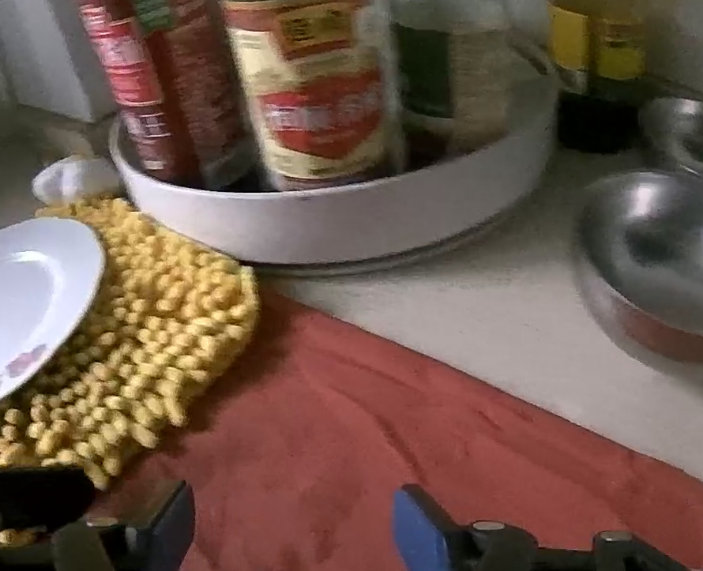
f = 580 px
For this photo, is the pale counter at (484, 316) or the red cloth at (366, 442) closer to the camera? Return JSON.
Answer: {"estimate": "red cloth"}
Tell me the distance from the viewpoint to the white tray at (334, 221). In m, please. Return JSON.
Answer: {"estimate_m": 0.283}
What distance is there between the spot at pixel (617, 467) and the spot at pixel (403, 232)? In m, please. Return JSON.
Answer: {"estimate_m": 0.150}
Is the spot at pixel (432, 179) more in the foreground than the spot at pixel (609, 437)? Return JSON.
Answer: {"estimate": false}
